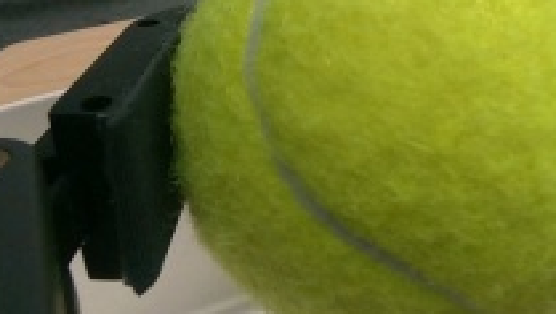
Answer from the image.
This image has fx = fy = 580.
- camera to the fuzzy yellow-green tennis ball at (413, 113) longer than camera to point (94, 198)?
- no
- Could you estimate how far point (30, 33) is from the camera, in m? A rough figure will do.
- about 1.39 meters
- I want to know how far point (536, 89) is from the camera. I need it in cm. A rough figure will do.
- about 5 centimeters
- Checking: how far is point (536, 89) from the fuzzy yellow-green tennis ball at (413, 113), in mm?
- about 11 millimeters
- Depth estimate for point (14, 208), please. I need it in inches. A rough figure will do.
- about 3 inches
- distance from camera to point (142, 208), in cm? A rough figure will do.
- about 8 centimeters
